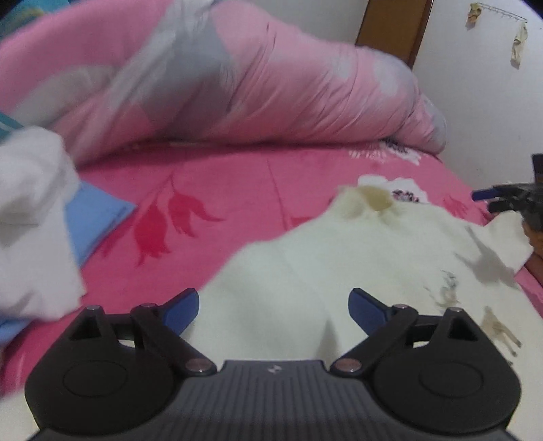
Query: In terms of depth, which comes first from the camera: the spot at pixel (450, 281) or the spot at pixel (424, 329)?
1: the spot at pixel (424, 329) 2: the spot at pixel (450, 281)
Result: 1: the spot at pixel (424, 329)
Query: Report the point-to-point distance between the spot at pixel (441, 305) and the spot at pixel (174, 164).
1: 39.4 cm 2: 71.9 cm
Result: 1: 39.4 cm
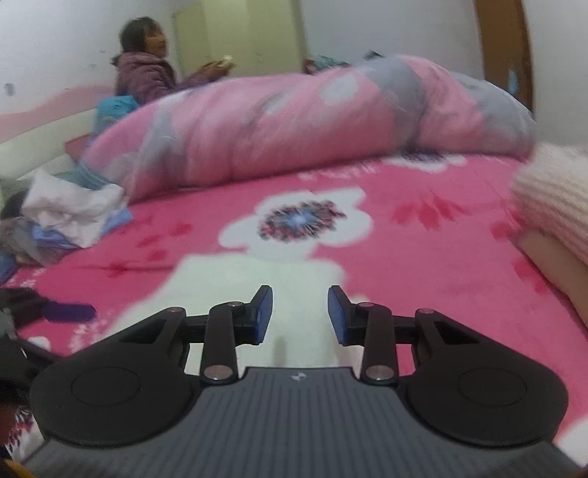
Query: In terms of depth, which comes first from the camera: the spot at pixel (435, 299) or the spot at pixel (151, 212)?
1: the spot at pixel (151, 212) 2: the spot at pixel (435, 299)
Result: 2: the spot at pixel (435, 299)
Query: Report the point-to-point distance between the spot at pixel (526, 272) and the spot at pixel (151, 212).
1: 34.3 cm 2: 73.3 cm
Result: 2: 73.3 cm
